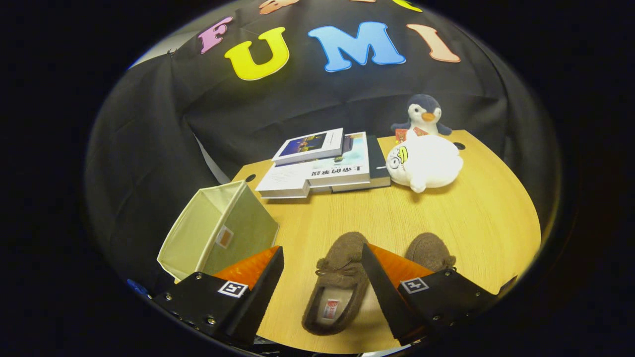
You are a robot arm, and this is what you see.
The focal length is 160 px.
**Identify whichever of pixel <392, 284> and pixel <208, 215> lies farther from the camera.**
Pixel <208, 215>.

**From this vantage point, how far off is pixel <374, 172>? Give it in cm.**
40.6 centimetres.

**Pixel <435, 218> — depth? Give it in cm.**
27.9 centimetres.

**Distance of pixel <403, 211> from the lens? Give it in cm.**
32.8 centimetres.

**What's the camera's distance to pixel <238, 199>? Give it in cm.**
28.9 centimetres.

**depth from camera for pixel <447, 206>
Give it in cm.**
28.7 centimetres.

